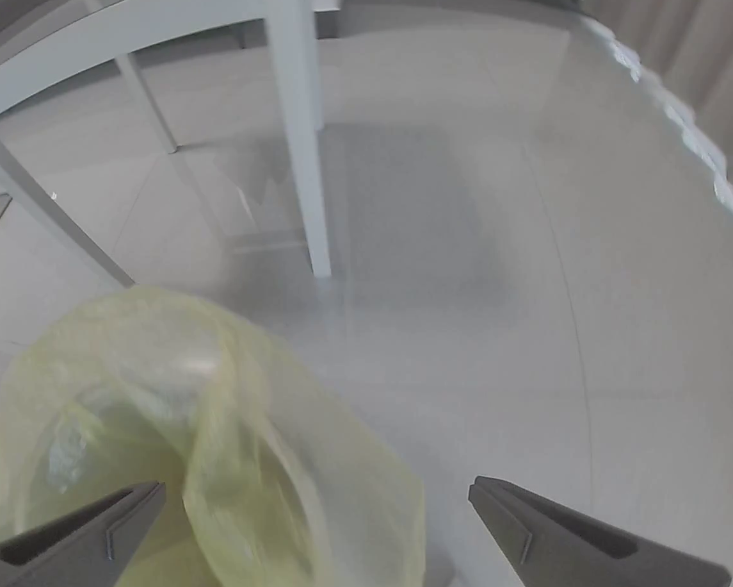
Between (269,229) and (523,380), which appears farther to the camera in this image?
(269,229)

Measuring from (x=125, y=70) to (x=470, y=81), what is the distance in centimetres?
80.7

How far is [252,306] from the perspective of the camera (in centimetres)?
47.3

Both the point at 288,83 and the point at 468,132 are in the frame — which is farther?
the point at 468,132

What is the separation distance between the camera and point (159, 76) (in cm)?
87.7

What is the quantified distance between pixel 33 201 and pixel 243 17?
0.335 meters

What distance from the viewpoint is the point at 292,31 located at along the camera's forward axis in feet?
0.649

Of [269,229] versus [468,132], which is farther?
[468,132]

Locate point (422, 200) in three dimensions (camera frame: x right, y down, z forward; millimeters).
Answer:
(100, -162, 576)

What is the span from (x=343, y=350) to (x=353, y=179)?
32.7cm

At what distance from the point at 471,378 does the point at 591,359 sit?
0.640ft

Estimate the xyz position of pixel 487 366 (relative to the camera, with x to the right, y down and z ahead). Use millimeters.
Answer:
(166, 96, 438)

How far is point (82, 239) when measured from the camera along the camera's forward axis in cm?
36.6

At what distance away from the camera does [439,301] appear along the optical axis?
1.582ft

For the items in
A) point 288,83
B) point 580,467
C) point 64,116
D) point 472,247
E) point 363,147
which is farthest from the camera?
point 64,116

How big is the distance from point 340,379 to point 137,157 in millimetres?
724

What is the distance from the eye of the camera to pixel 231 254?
51.8cm

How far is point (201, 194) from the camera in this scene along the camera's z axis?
0.589 meters

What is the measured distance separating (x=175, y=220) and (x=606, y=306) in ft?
2.523

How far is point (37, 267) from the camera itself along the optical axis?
0.501 m

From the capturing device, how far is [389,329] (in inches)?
18.13

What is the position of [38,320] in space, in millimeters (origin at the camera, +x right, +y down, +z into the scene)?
(-618, 40, 442)

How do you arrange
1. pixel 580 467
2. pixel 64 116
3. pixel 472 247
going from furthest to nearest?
pixel 64 116
pixel 472 247
pixel 580 467
